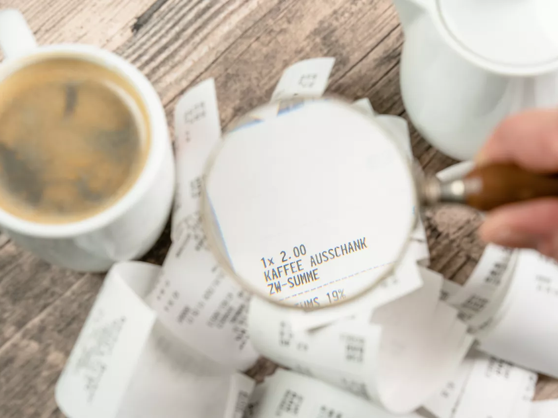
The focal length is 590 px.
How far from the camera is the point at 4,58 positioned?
446mm

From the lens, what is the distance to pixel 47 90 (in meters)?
0.37

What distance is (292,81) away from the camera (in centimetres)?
43

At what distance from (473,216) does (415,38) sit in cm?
14

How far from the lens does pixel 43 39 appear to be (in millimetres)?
450

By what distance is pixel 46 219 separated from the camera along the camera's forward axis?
359mm

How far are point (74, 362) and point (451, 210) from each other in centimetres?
28

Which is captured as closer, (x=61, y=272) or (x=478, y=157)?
(x=478, y=157)

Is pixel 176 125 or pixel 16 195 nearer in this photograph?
pixel 16 195

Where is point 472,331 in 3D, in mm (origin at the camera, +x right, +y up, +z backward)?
(134, -85, -409)

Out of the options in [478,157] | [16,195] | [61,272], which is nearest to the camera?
[478,157]

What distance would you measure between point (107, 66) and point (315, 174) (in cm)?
15

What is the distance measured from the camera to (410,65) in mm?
371

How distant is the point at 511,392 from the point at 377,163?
19 centimetres

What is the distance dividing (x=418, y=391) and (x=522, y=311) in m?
0.09

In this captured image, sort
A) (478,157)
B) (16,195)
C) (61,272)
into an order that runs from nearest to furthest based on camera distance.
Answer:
(478,157)
(16,195)
(61,272)

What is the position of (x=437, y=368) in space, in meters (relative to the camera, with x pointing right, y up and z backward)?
(0.11, -0.11, -0.40)

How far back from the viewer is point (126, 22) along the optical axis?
1.47ft

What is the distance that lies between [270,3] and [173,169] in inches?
6.1

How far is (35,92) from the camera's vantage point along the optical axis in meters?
0.37

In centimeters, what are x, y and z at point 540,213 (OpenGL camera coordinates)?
(11, 0, -26)

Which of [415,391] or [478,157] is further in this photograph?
[415,391]

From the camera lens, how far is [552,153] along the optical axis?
0.25 m
